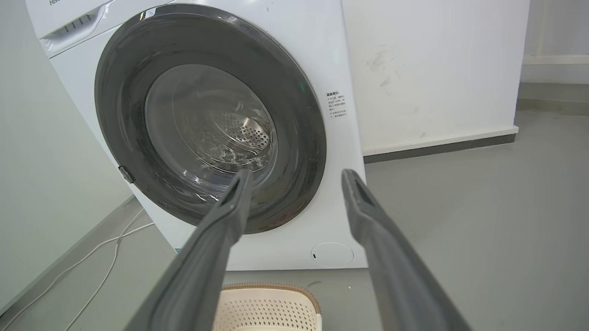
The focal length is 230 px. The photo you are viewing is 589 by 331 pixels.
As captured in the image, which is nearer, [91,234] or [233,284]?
[233,284]

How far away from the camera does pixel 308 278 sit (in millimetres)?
672

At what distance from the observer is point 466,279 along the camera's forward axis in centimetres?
55.3

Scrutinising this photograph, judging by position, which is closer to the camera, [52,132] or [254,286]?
[254,286]

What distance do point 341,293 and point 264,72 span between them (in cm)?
58.7

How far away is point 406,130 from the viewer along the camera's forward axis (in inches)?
38.88

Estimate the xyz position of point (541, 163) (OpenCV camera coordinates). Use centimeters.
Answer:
(93.1, 0.0, 79.7)

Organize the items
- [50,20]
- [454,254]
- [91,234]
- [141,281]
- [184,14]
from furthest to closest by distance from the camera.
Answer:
1. [91,234]
2. [141,281]
3. [454,254]
4. [50,20]
5. [184,14]

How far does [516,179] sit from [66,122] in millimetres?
1891

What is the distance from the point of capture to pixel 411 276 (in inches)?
2.41

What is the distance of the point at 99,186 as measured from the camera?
116.0 centimetres

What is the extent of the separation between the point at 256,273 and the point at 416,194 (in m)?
0.64

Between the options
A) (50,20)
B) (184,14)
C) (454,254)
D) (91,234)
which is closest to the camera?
(184,14)

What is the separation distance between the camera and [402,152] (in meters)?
1.04

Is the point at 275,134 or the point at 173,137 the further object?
the point at 173,137

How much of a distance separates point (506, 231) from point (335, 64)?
2.290ft

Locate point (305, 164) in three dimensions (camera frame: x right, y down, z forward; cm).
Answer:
(2.6, 0.2, 43.9)

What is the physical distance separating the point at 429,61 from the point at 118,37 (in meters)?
0.96

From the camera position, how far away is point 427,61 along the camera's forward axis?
0.85 m

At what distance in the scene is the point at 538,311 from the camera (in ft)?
1.46

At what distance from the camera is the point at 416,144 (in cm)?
100.5

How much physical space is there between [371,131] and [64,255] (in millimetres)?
1502

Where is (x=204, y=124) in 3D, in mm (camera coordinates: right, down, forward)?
(-201, -92, 526)
